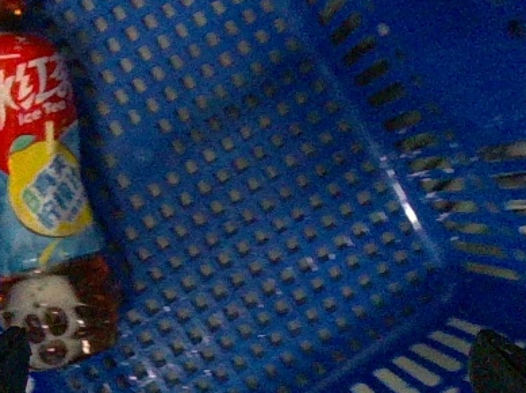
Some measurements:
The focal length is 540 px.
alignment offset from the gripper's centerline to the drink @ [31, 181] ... 0.10m to the left / 0.05m down
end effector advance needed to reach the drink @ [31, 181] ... 0.18m
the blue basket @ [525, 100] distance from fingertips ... 0.19m
